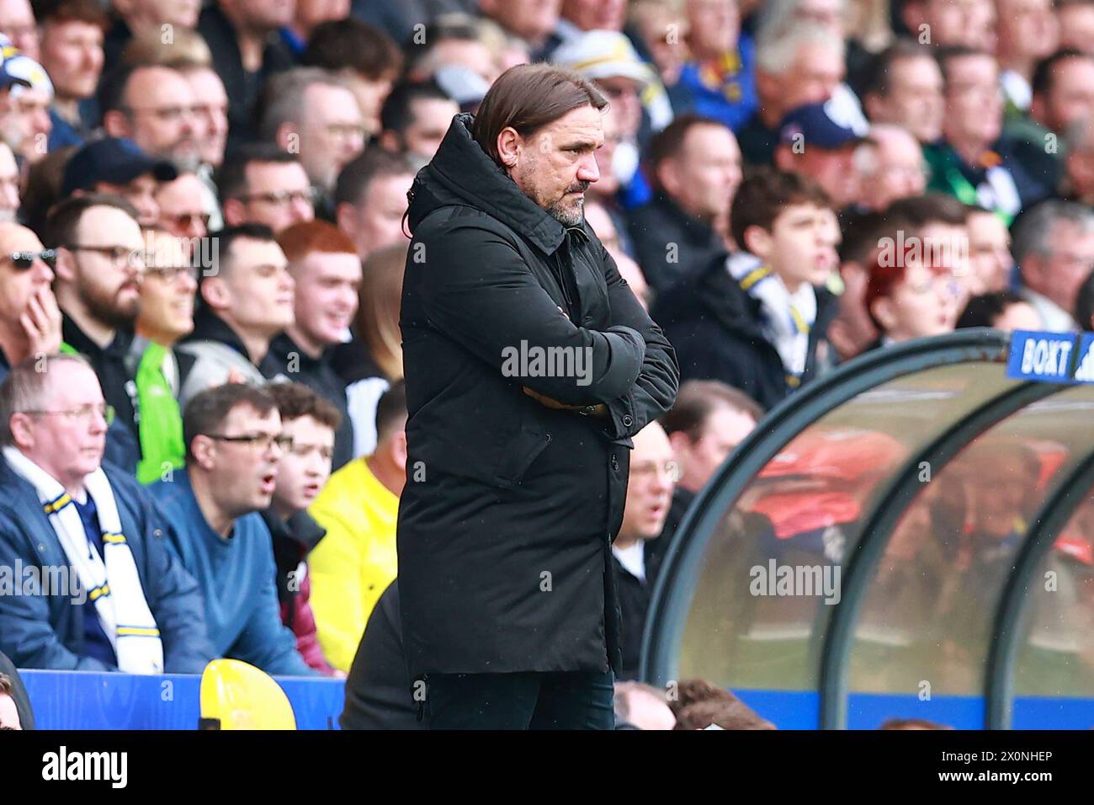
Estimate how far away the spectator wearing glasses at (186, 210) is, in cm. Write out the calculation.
Endpoints: (186, 172), (186, 239)
Real span ≈ 20.8 cm
Span in the image = 239 - 172 = 67 px
Focal length ≈ 4110 px
Distance = focal length * real span / span in the image = 4110 * 20.8 / 67 = 1275.9 cm
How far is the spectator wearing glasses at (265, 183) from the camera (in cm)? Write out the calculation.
Endpoints: (217, 189), (312, 189)
Real span ≈ 30.6 cm
Span in the image = 312 - 217 = 95 px
Distance = focal length * real span / span in the image = 4110 * 30.6 / 95 = 1323.9 cm
